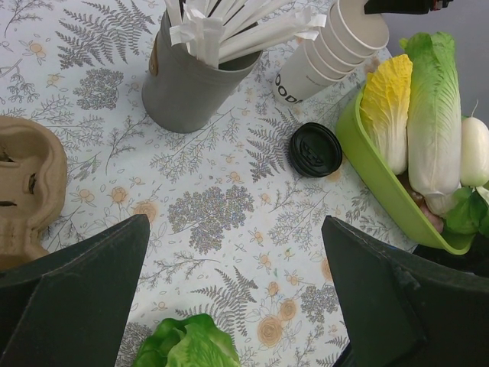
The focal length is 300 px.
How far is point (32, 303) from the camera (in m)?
0.07
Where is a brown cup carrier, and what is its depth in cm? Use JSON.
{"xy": [33, 157], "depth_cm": 29.9}
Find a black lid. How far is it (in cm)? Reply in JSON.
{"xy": [315, 148], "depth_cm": 50.5}
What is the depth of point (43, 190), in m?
0.27
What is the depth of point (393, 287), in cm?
8.3
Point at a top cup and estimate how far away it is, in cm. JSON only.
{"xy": [364, 34], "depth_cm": 40.5}
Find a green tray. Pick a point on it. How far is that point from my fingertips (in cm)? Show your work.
Where the fingertips would meet: at (235, 222), depth ≈ 14.9 cm
Green tray: at (377, 176), depth ≈ 51.6 cm
Ahead = object depth - fingertip depth = 51.6 - 14.9 = 36.7 cm
Right of the fingertips ≈ 24.2 cm
Down from the fingertips ≈ -3.5 cm
Total distance = √(ahead² + right² + down²) = √(36.7² + 24.2² + (-3.5)²) = 44.1 cm
